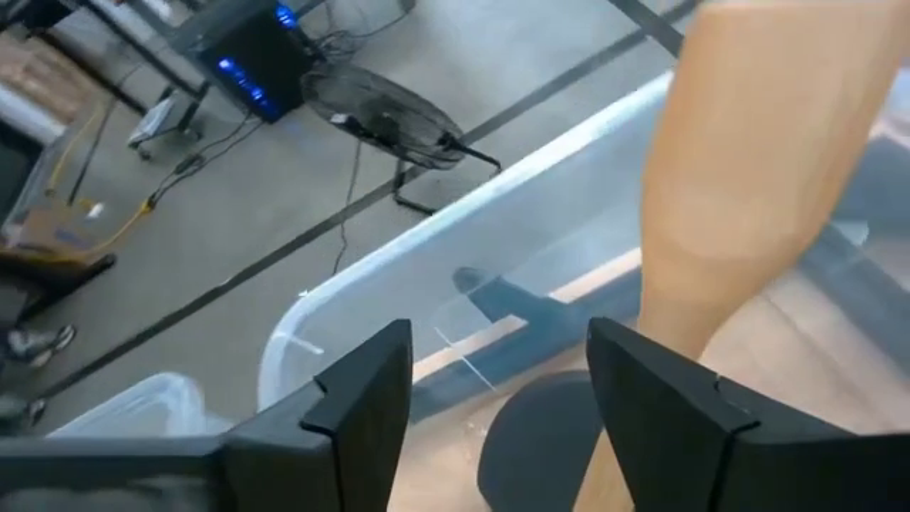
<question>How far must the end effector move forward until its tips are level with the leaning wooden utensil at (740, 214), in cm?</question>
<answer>5 cm</answer>
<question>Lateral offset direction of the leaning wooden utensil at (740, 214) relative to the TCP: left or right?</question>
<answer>right</answer>
